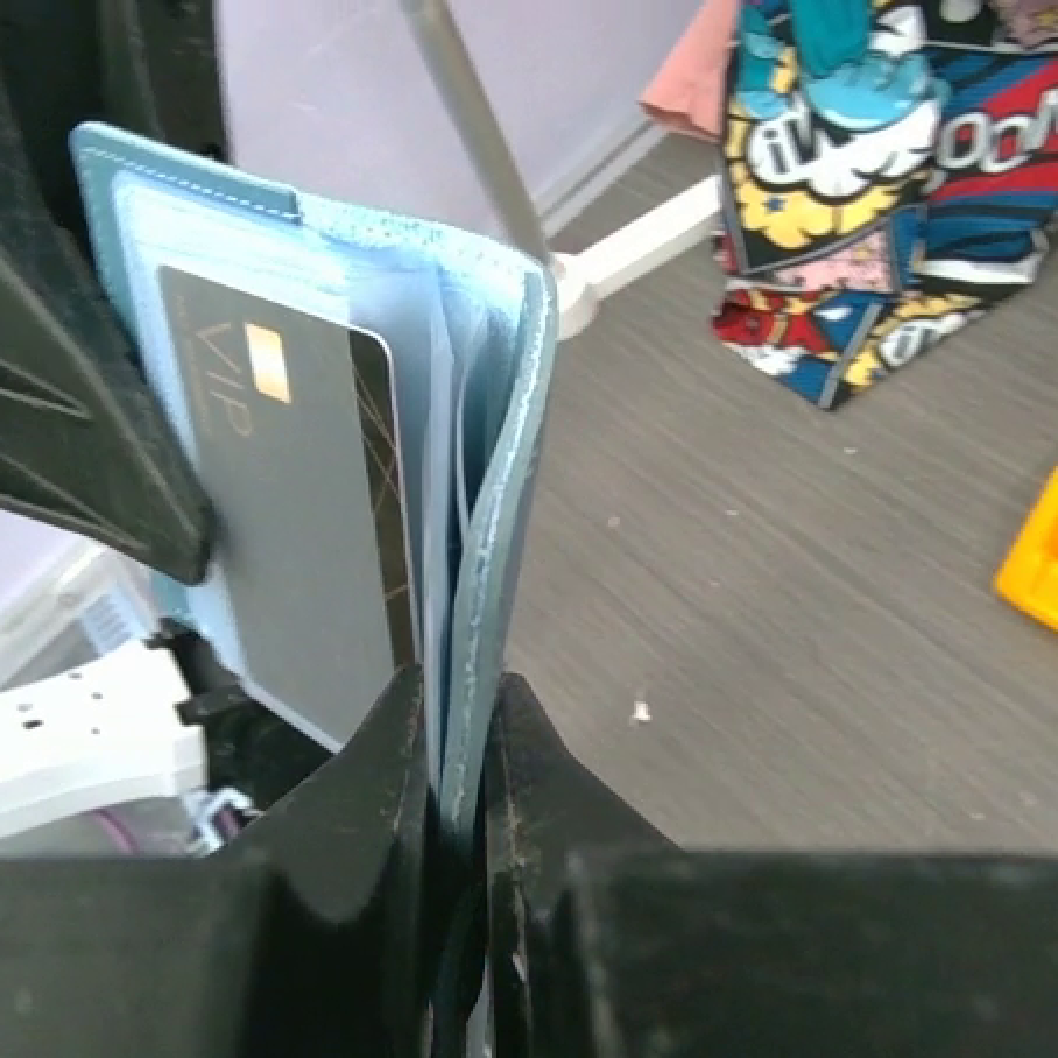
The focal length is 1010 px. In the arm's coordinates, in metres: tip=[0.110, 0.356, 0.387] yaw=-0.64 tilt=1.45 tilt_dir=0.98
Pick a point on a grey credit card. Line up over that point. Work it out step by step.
Grey credit card: at (287, 374)
Where the gripper would land: (793, 1034)
Offset right in the picture ≈ -0.011 m
Offset up in the picture ≈ 0.037 m
Picture right, in the arm's axes = (cos(yaw), sin(yaw)) = (cos(-0.64), sin(-0.64)) = (0.802, -0.597)
Picture up, in the arm's axes = (-sin(yaw), cos(yaw)) = (0.597, 0.802)
Move = offset right × picture right + offset up × picture up = -0.011 × (0.802, -0.597) + 0.037 × (0.597, 0.802) = (0.013, 0.036) m
Goal = tip + move = (0.110, 0.356) + (0.013, 0.036) = (0.123, 0.392) m
Length of the move = √(0.013² + 0.036²) = 0.038 m
Lined up already (within 0.02 m)? 0.038 ≥ 0.02, so no
